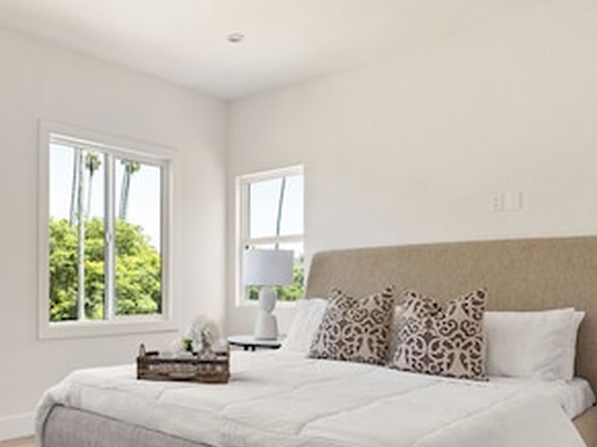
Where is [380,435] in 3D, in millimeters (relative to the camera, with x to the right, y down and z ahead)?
(233, 629, 1770)

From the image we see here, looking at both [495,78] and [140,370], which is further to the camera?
[495,78]

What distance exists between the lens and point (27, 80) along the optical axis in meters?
3.90

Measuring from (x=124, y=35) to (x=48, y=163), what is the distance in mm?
993

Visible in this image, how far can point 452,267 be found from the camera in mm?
4025

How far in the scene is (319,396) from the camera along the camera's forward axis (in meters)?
2.34

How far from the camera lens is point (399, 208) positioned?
14.7 ft

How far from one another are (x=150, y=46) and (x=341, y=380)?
2.75m

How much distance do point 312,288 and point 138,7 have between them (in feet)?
7.48

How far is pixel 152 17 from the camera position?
150 inches

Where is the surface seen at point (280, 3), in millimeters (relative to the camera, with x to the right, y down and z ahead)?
(-147, -1272, 3748)

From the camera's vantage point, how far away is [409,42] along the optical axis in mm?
4431

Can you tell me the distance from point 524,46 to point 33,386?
3.78m

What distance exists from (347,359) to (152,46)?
8.32ft

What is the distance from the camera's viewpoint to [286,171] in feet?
16.9

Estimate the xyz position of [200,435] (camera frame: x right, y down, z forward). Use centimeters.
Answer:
(-36, 78, 209)

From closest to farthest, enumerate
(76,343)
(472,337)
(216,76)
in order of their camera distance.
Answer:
(472,337), (76,343), (216,76)

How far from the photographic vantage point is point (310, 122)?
16.4 ft

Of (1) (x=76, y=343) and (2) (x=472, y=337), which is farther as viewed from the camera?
(1) (x=76, y=343)

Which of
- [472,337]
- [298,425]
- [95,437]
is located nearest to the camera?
[298,425]

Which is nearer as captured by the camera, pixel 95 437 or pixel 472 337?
pixel 95 437

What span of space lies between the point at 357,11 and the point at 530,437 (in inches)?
106

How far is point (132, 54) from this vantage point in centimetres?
437
